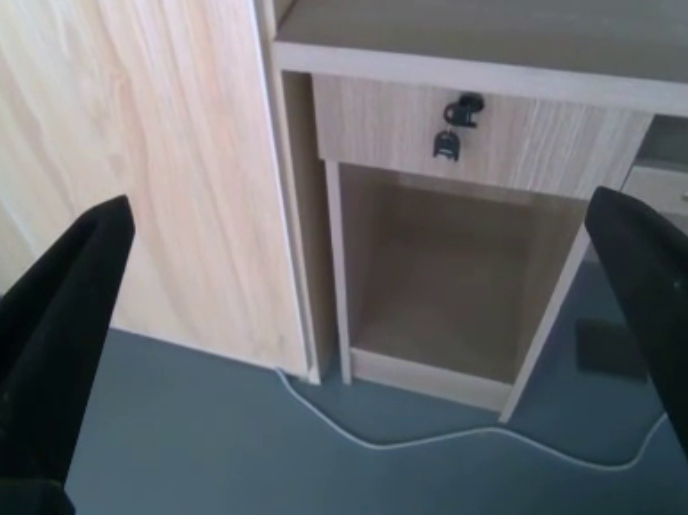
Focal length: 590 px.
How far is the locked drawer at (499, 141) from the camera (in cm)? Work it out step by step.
Actual size ≈ 28.8 cm
Edge pixels: (318, 118), (633, 158)
Size in pixels = √((633 − 318)² + (158 − 118)²) = 318 px
Distance = focal length × actual size / size in pixels = 590 × 28.8 / 318 = 53.4 cm
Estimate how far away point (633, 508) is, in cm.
89.3
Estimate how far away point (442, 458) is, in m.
0.948
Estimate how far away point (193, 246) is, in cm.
76.7
